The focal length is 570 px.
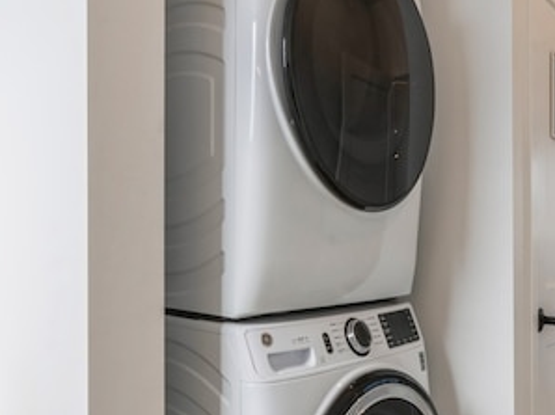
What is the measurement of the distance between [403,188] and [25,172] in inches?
31.1

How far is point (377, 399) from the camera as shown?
1188 millimetres

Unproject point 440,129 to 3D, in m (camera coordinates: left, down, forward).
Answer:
(-0.47, -0.22, 1.62)

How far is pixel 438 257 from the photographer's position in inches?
63.1

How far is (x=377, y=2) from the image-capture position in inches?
51.3

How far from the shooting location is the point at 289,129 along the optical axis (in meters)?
1.12

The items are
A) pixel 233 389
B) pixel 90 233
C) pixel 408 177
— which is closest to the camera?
pixel 90 233

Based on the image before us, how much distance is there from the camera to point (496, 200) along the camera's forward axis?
58.2 inches

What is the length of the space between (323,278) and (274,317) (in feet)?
0.44

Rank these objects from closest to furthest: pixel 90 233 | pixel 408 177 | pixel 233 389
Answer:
pixel 90 233 < pixel 233 389 < pixel 408 177

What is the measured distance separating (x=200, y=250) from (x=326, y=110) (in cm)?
39

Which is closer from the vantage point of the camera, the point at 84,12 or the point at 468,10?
the point at 84,12

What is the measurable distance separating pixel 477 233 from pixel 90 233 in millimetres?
1028

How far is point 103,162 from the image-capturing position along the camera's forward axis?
935mm

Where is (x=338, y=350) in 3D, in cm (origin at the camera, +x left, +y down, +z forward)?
(-13, 31, 120)

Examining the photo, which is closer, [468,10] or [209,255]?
[209,255]

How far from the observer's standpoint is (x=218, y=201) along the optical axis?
1.15 m

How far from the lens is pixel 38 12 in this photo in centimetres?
107

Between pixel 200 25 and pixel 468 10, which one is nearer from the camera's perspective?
pixel 200 25

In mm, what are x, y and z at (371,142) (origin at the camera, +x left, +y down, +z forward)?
(-211, -140, 1256)

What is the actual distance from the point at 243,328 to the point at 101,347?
0.97 feet

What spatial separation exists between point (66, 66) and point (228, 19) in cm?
33

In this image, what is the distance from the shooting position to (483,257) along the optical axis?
1.49 meters
